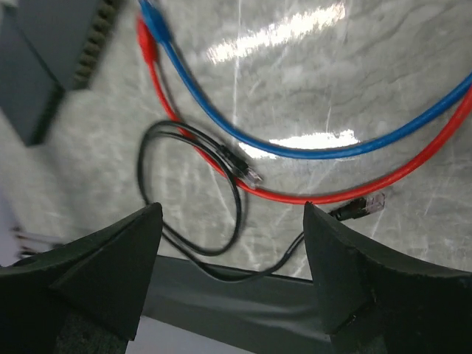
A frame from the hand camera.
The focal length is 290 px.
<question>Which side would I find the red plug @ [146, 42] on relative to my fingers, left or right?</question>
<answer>left</answer>
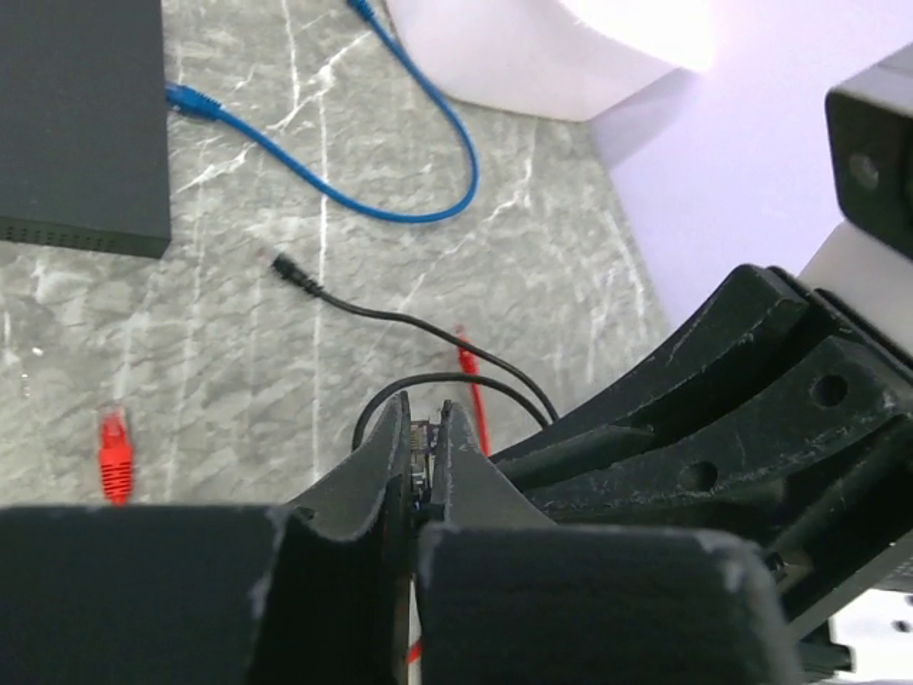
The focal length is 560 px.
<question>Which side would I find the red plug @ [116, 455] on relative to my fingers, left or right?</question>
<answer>left</answer>
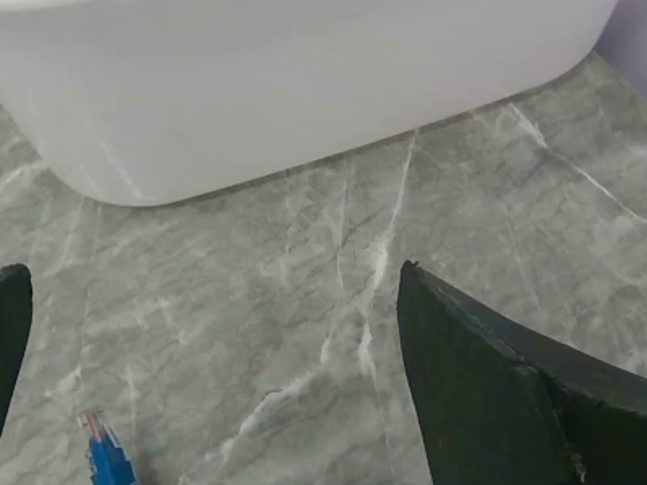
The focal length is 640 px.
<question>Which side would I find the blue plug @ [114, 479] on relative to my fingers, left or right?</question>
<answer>left</answer>
